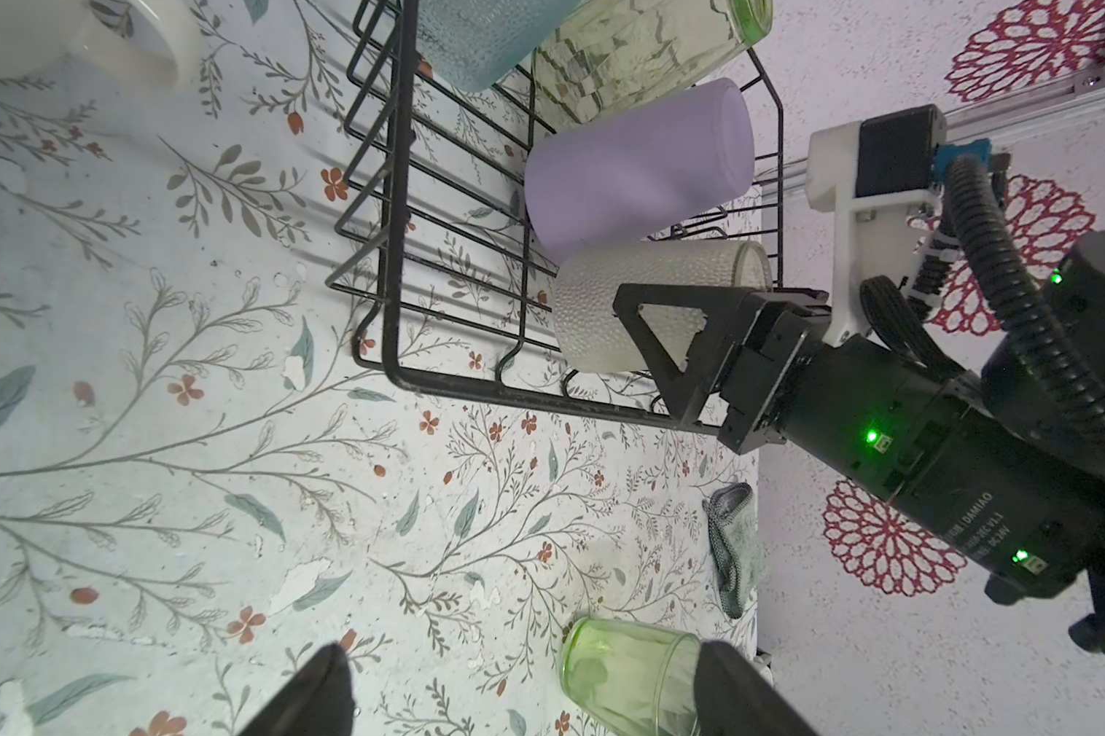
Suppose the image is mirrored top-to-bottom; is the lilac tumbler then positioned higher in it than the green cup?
No
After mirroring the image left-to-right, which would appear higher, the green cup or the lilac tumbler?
The lilac tumbler
